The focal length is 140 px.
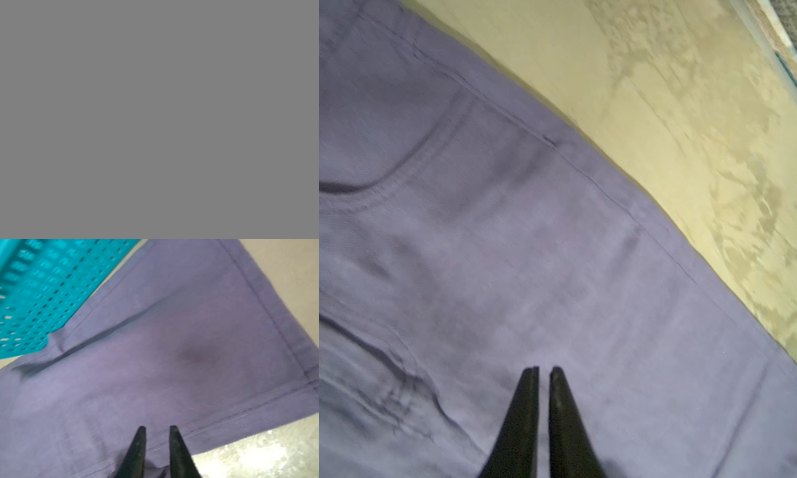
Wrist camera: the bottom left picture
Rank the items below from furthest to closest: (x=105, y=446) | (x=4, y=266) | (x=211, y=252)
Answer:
(x=105, y=446) → (x=211, y=252) → (x=4, y=266)

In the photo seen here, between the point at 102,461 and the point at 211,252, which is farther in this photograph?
the point at 102,461

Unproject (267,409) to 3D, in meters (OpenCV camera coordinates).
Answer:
(0.094, 0.041, 0.129)

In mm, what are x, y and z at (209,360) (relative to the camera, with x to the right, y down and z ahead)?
(49, 2, 145)

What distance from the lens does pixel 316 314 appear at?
12.0 cm

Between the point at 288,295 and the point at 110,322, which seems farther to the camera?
the point at 110,322

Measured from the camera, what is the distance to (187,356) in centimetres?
15.2

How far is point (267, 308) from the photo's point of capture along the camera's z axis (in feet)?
0.428

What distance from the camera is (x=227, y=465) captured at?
0.457 ft

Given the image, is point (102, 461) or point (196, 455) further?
point (102, 461)

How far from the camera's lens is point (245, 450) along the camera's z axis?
135mm

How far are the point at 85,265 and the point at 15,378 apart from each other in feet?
0.739

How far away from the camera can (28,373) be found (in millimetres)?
230

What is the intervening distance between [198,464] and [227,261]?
190 millimetres

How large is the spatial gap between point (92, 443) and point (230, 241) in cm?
26.3

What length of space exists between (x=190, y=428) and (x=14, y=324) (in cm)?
20.7

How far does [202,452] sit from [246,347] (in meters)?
0.103

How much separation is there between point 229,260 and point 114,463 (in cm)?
24.2

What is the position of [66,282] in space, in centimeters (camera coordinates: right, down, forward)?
(-9.6, -7.3, 14.6)

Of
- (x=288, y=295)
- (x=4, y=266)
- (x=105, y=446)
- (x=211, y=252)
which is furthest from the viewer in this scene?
(x=105, y=446)

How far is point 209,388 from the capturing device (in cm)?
14.4

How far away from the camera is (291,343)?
0.409ft

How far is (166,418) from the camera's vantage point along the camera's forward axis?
15.7 centimetres
